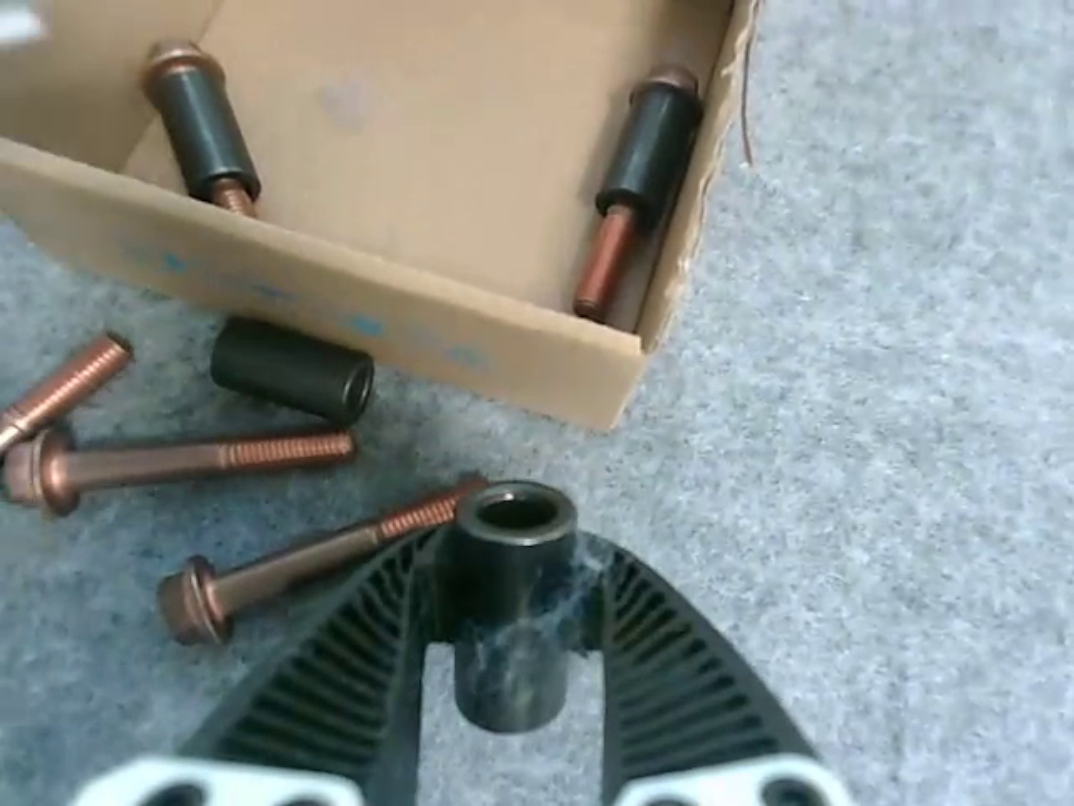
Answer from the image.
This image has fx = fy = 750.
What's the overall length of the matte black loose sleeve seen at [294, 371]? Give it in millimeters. 38 mm.
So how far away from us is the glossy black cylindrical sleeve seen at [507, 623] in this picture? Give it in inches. 4.3 in.
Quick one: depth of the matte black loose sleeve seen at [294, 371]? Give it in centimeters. 17.9 cm.
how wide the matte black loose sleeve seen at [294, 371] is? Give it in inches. 0.7 in.
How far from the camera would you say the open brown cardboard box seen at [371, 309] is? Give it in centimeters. 16.3 cm.
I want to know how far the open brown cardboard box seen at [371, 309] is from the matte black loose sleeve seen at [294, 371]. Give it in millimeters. 30 mm.
